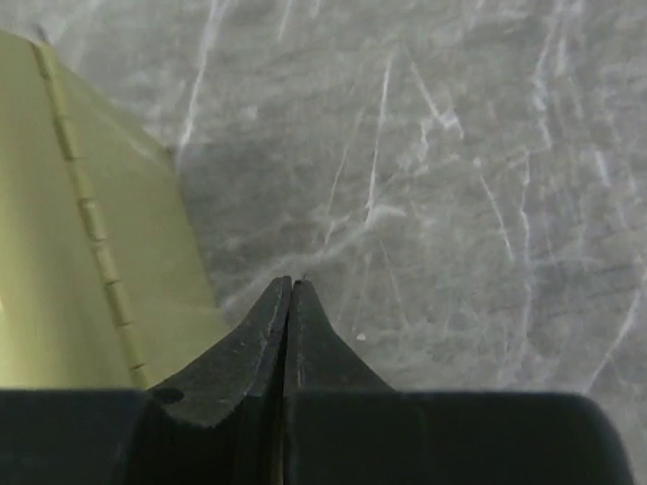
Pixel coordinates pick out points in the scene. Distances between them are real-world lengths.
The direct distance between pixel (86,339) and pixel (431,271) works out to 23 cm.
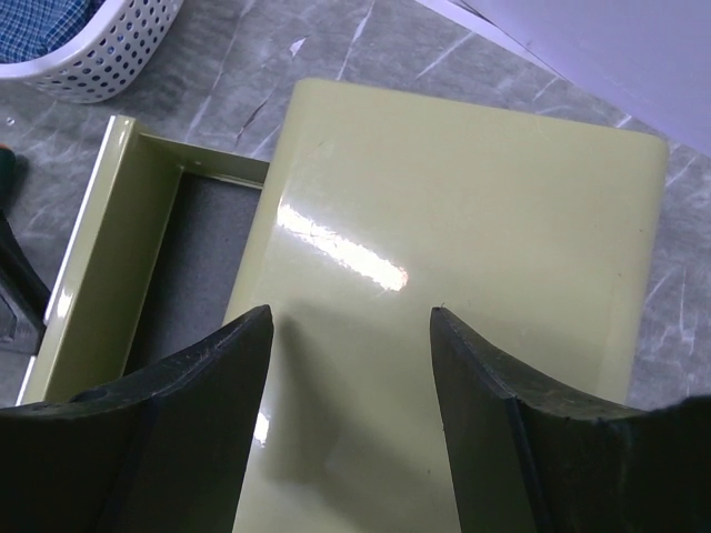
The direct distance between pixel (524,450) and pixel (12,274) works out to 26 cm.
